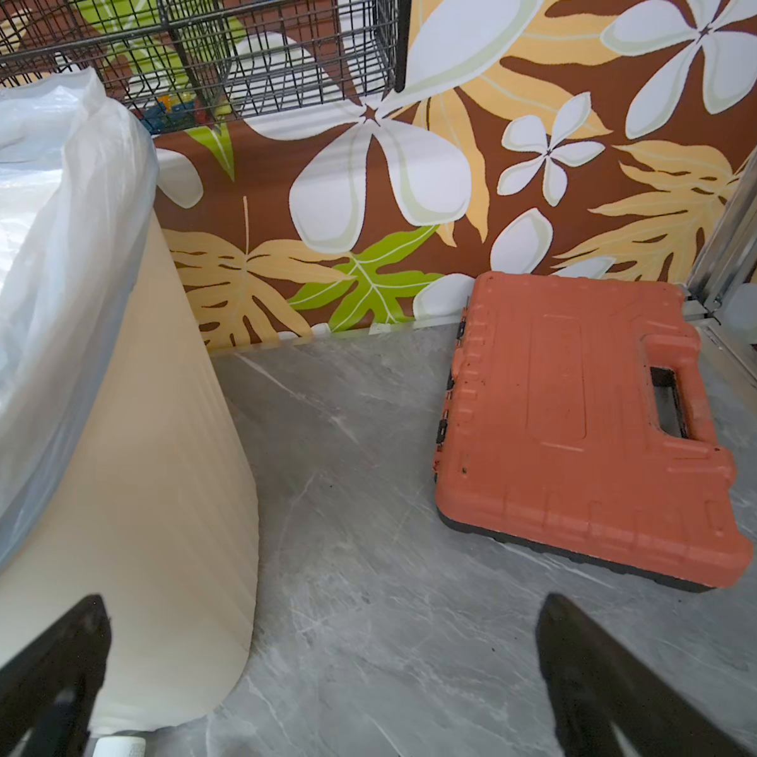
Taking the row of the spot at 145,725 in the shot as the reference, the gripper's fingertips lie above it.
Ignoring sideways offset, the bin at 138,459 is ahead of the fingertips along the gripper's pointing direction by 7.3 cm.
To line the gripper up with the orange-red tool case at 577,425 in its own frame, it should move 20.1 cm right and 9.1 cm down.
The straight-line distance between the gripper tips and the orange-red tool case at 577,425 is 31.1 cm.
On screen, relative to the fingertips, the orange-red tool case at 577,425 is higher.
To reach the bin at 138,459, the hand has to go left.
